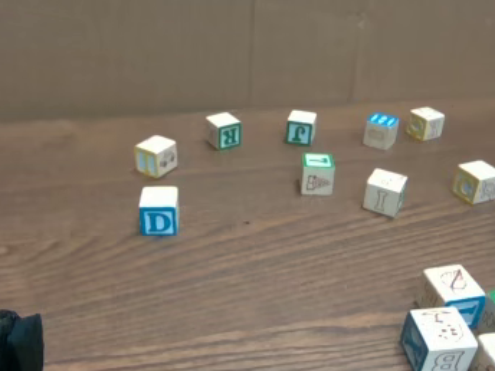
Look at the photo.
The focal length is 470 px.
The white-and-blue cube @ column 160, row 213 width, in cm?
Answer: 3.1 centimeters
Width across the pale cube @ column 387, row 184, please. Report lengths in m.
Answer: 0.034 meters
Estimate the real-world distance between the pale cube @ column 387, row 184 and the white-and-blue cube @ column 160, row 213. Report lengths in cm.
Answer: 20.0 centimeters
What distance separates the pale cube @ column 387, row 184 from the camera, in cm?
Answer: 41.8 centimeters
